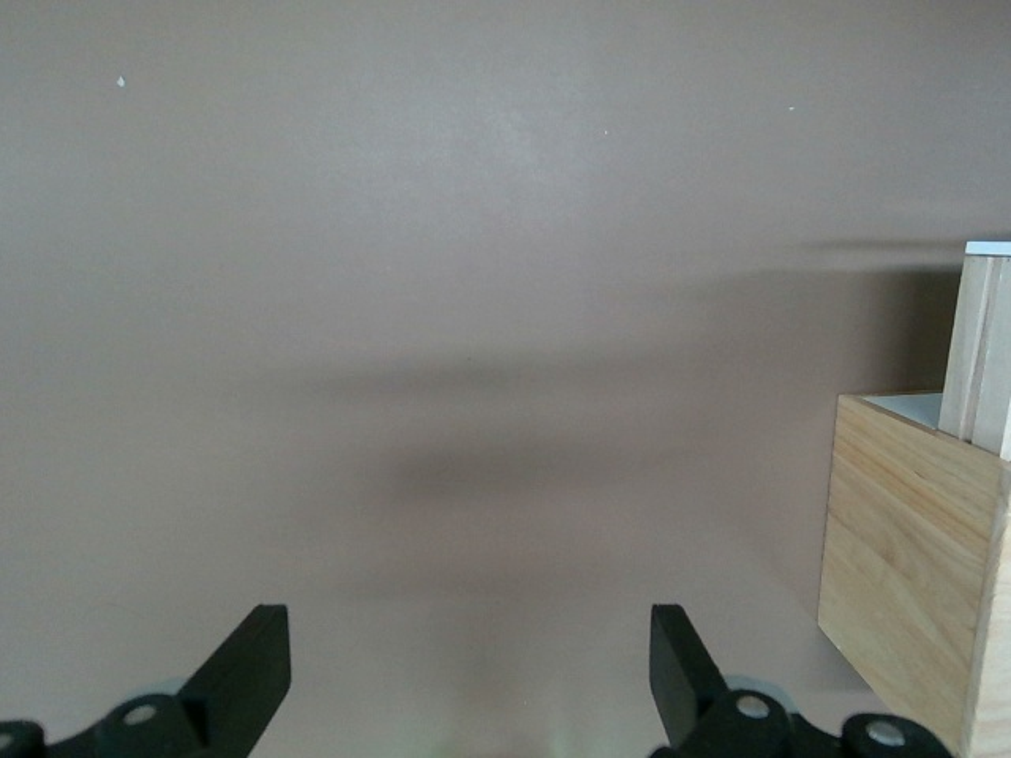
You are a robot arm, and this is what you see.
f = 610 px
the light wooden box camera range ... 49.3 centimeters
